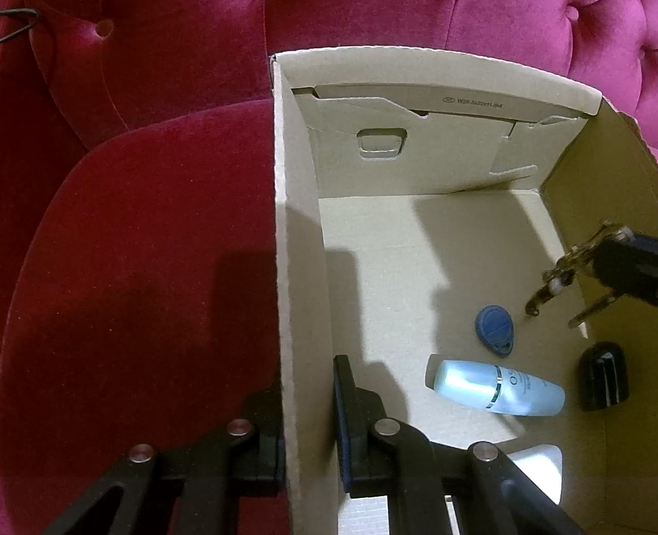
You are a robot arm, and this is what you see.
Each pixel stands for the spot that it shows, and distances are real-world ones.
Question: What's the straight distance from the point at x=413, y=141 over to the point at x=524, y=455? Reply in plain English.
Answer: Roughly 20.3cm.

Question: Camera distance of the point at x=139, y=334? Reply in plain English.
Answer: 18.6cm from the camera.

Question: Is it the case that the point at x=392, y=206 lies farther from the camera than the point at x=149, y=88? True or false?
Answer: false

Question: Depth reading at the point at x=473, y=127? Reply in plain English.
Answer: I'd say 17.3cm.

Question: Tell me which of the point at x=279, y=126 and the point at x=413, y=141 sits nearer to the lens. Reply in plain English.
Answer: The point at x=279, y=126 is the nearer one.

